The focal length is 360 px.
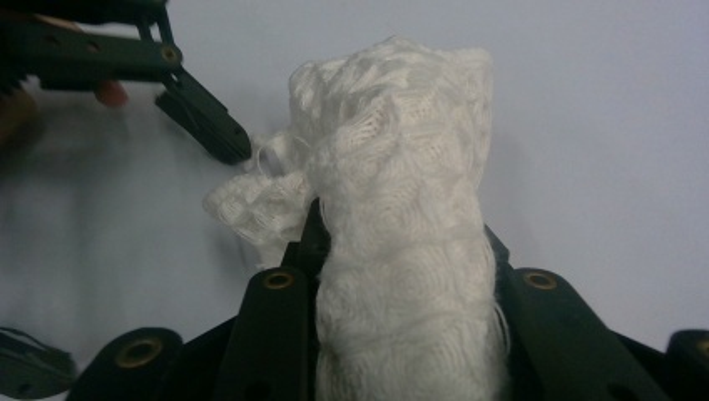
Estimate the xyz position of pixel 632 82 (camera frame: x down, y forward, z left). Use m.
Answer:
(-0.063, 0.195, -0.151)

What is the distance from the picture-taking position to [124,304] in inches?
5.33

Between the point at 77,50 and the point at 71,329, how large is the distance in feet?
0.319

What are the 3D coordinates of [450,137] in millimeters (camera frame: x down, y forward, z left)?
(-14, 81, -22)

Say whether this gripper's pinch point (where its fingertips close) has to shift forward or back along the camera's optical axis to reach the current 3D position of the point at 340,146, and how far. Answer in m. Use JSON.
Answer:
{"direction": "back", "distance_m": 0.032}

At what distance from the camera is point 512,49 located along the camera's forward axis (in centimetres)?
20.5

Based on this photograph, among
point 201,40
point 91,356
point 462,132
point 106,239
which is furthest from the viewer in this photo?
point 201,40

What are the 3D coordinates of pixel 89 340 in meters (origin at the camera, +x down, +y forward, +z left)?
(0.050, 0.129, 0.095)

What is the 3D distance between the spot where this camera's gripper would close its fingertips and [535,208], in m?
0.084

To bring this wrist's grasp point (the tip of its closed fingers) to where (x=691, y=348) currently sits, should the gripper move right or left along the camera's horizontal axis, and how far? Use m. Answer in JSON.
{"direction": "right", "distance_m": 0.045}

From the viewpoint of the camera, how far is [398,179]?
7.5 centimetres

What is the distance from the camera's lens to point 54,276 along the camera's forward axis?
140 mm

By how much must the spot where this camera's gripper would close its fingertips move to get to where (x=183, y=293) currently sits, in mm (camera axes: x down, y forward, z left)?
(29, 25, 74)

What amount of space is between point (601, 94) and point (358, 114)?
17.0 cm

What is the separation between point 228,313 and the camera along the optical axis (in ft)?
0.441

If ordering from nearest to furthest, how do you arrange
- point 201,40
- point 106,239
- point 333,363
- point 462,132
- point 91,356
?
point 333,363
point 462,132
point 91,356
point 106,239
point 201,40

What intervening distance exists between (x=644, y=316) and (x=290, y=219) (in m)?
0.138

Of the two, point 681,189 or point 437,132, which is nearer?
point 437,132

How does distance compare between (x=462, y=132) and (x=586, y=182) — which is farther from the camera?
(x=586, y=182)

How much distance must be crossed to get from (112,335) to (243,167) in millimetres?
81

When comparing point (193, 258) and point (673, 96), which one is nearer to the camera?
point (193, 258)

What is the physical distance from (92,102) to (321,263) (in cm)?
17.3

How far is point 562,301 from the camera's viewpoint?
66 mm

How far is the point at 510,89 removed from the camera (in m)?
0.190

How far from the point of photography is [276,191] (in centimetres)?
9.9

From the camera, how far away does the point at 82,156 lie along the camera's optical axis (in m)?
0.166

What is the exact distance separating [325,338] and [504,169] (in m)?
0.130
